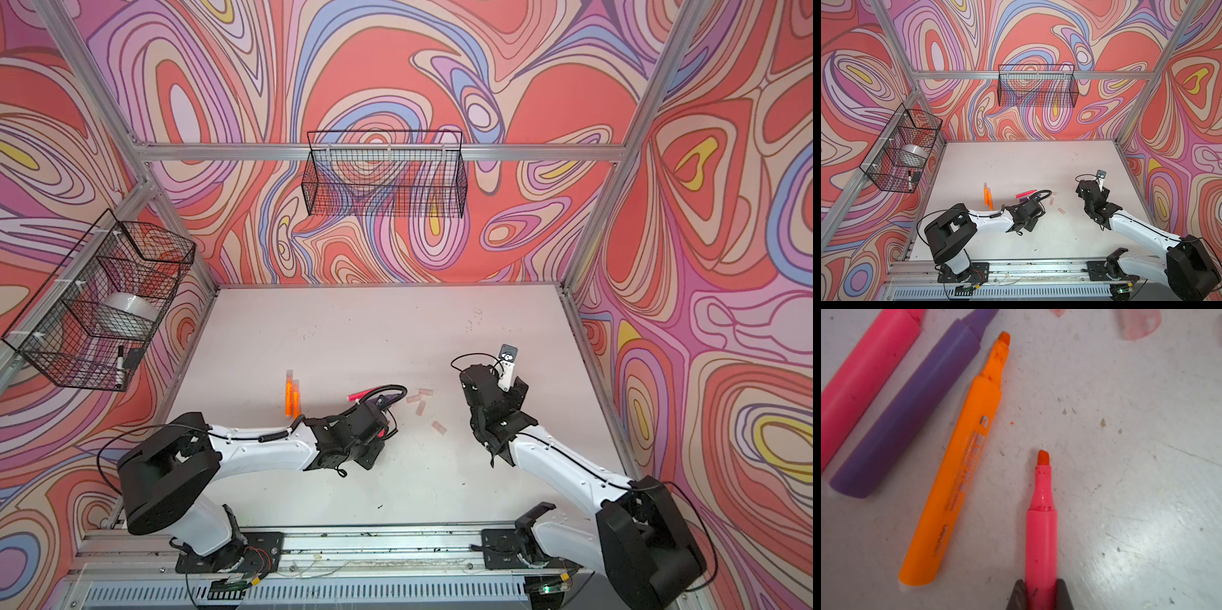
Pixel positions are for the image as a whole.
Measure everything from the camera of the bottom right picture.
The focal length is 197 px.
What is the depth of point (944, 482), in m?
0.09
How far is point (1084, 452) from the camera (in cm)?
10.0
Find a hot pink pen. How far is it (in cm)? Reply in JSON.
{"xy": [1041, 540], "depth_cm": 8.8}
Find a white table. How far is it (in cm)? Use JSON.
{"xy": [1180, 491], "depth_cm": 9.8}
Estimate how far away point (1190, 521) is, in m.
0.10
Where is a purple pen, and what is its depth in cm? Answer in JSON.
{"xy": [906, 415], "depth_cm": 9.3}
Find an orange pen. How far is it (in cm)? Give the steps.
Pixel: (955, 479)
Edges: (913, 586), (1009, 334)
Apparent span = √((1009 - 913)² + (586 - 334)²) = 270 px
Actual span ≈ 11.8 cm
Distance = focal length · actual span / apparent span = 197 · 11.8 / 270 = 8.6 cm
